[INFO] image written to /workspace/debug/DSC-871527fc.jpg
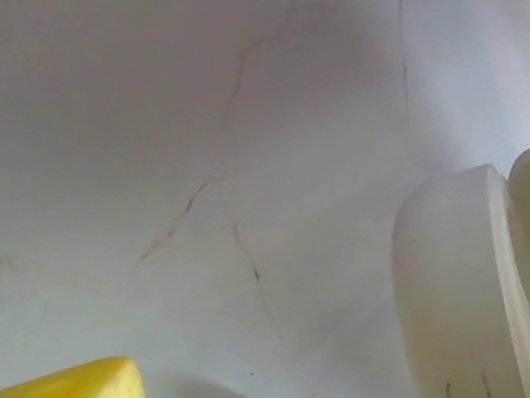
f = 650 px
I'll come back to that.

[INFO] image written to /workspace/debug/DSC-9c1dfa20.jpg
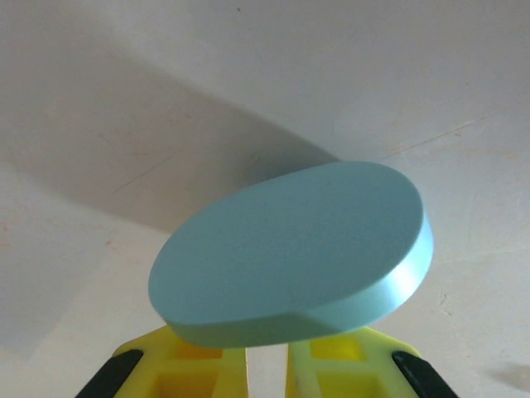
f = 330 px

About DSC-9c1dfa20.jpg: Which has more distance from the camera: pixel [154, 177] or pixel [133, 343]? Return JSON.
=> {"estimate": "pixel [154, 177]"}
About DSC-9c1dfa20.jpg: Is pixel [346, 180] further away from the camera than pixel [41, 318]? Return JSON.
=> {"estimate": false}
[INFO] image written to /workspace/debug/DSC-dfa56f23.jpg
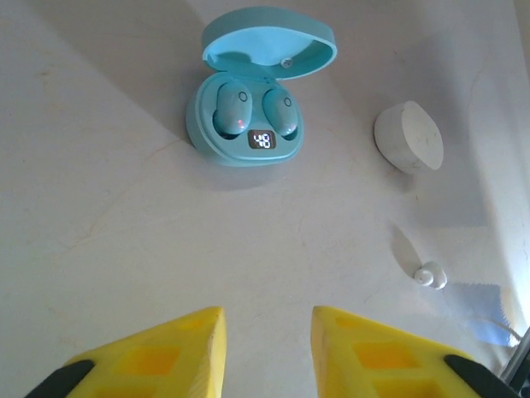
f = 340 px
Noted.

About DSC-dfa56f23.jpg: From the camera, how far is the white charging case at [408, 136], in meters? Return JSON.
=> {"estimate_m": 0.218}
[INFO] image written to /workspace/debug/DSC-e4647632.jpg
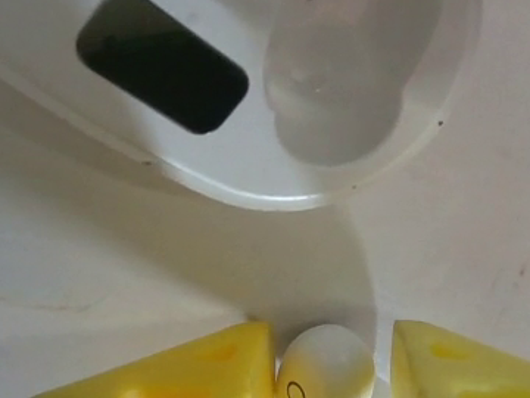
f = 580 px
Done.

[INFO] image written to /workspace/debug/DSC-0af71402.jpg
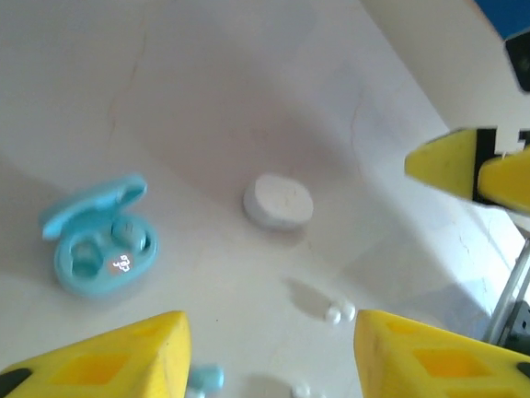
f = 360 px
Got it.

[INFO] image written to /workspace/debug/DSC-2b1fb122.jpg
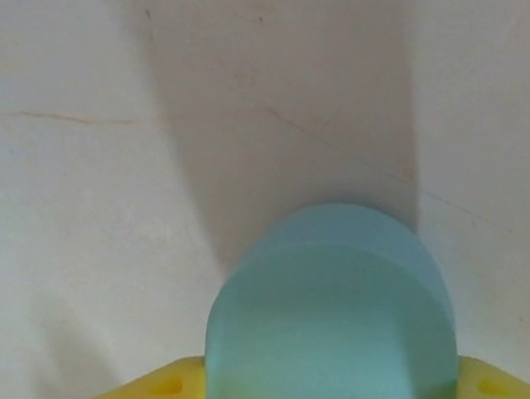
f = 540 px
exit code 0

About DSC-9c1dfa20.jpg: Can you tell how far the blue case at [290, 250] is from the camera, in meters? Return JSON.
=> {"estimate_m": 0.059}
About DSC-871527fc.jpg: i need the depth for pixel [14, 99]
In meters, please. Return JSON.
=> {"estimate_m": 0.171}
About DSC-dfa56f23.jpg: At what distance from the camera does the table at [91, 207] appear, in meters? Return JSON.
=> {"estimate_m": 0.119}
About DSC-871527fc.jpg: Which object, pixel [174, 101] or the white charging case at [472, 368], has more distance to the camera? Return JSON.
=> {"estimate": "pixel [174, 101]"}
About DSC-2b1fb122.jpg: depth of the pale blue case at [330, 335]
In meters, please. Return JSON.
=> {"estimate_m": 0.078}
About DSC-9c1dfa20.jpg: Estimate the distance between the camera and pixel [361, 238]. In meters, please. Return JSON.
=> {"estimate_m": 0.054}
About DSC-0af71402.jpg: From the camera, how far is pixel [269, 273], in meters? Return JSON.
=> {"estimate_m": 0.287}
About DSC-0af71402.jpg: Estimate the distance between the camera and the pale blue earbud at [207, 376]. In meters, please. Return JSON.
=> {"estimate_m": 0.214}
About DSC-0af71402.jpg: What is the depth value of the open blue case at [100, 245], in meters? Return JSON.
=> {"estimate_m": 0.210}
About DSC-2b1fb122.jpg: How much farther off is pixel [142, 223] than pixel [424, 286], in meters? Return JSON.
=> {"estimate_m": 0.037}
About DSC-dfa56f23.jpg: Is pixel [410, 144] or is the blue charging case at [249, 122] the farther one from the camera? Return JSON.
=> {"estimate": "pixel [410, 144]"}
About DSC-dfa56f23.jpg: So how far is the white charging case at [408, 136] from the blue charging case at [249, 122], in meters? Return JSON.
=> {"estimate_m": 0.123}
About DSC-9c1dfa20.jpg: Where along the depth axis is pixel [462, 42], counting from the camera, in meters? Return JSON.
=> {"estimate_m": 0.072}
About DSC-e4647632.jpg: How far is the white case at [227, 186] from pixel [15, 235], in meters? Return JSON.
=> {"estimate_m": 0.035}
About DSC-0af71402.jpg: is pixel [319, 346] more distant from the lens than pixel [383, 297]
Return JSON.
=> {"estimate": false}
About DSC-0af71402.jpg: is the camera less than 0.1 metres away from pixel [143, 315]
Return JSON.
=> {"estimate": false}
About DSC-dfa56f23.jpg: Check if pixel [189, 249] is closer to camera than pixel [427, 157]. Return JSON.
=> {"estimate": true}
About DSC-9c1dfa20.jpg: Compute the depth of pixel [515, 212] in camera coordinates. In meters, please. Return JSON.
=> {"estimate_m": 0.096}
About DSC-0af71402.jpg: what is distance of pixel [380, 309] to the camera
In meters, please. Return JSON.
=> {"estimate_m": 0.338}
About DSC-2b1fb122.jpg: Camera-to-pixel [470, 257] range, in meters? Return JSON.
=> {"estimate_m": 0.098}
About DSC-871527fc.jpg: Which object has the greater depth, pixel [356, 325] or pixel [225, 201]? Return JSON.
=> {"estimate": "pixel [356, 325]"}
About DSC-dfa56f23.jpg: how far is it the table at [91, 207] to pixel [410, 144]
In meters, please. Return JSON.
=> {"estimate_m": 0.190}
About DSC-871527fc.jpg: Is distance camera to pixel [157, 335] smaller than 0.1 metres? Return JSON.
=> {"estimate": false}
